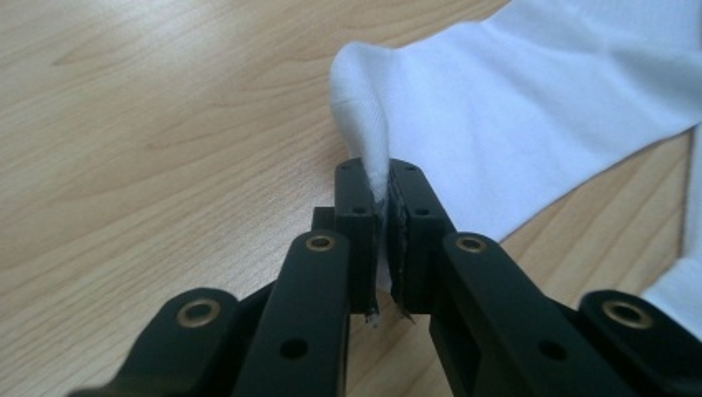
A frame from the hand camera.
**Checking: how far is point 618,111 from my camera right now? Don't use digits.**
Fourteen centimetres

**Checking: how far is the fabric at 530,108 from my camera right now? Don't use digits.**
Fourteen centimetres

**Checking: how far is point 42,93 from my camera right now? Don't use digits.**
Thirteen centimetres

**Checking: how far is point 606,90 from my camera right now? Don't use digits.**
Fifteen centimetres

**Checking: how far is point 653,291 from my camera right now? Don't use digits.**
Twelve centimetres

**Checking: how far is point 80,166 from my camera right now? Don't use digits.**
Twelve centimetres

